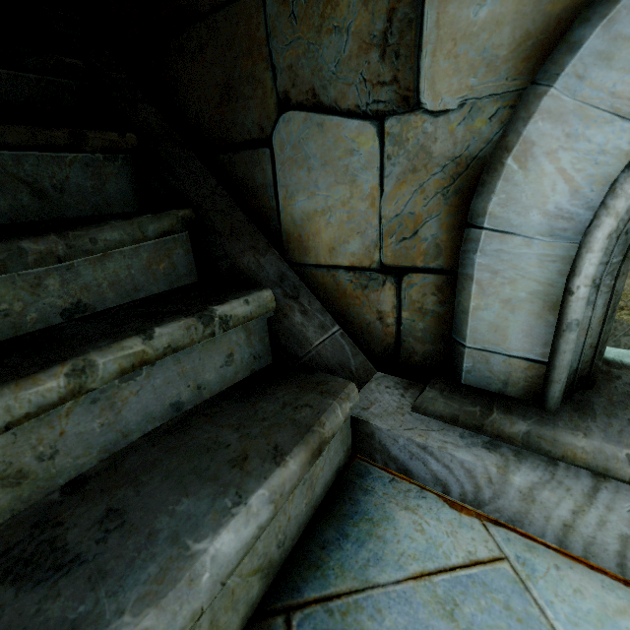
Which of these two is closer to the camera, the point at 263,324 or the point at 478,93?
the point at 478,93

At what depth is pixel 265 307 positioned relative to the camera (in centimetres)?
103

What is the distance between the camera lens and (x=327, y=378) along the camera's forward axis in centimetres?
100

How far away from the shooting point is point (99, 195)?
1.15 m

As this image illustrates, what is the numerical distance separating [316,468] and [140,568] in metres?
0.43

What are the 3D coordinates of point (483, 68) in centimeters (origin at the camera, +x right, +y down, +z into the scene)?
(42, -61, 78)

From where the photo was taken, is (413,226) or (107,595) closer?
(107,595)

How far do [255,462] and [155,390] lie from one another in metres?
0.33

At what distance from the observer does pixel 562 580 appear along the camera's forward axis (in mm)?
670

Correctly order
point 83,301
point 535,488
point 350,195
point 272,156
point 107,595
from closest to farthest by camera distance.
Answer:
point 107,595
point 535,488
point 83,301
point 350,195
point 272,156

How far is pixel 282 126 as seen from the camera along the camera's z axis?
1160 millimetres

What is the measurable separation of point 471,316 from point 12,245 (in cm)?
124

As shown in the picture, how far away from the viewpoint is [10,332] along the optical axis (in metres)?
0.80

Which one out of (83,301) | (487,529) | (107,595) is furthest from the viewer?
(83,301)

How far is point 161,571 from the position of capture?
1.65 feet

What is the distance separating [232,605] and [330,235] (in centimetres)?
106

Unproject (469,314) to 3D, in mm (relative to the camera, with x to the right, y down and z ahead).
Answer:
(465, -1, 951)

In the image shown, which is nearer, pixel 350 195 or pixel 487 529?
pixel 487 529

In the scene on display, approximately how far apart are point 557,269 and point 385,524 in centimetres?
78

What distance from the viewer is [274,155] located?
1.22 meters

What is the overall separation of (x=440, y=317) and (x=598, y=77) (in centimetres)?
66

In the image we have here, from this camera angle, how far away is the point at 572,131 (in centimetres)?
69

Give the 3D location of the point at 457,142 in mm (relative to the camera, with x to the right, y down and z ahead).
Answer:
(389, -472, 860)
